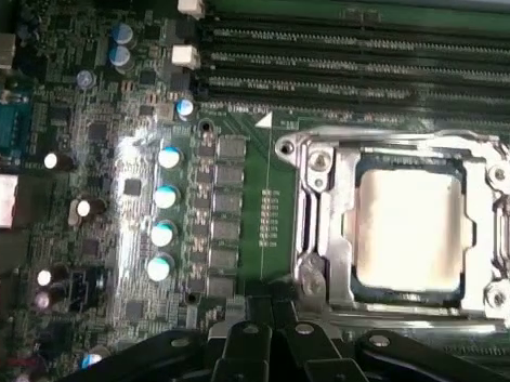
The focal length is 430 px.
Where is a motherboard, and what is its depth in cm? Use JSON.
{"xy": [148, 119], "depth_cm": 17.3}
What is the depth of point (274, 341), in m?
0.119
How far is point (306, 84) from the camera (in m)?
0.174
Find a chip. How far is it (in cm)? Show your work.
Location: (230, 146)
Edge pixels: (217, 147), (246, 147)
Apparent size = 246 - 217 = 29 px
Actual size ≈ 1.1 cm
Distance from the camera = focal length * actual size / apparent size = 430 * 1.1 / 29 = 16.3 cm
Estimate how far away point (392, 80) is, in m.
0.174
